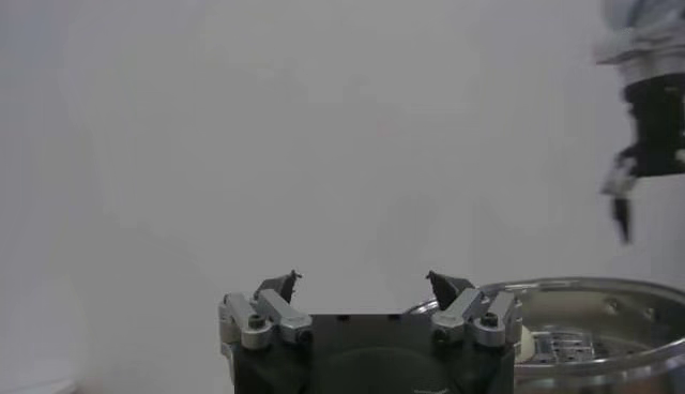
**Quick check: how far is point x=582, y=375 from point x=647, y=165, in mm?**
302

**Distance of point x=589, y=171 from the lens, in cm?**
75

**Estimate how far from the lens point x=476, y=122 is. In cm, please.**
73

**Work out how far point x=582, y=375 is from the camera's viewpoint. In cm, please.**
24

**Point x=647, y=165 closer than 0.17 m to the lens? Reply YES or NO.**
NO

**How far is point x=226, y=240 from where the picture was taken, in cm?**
69

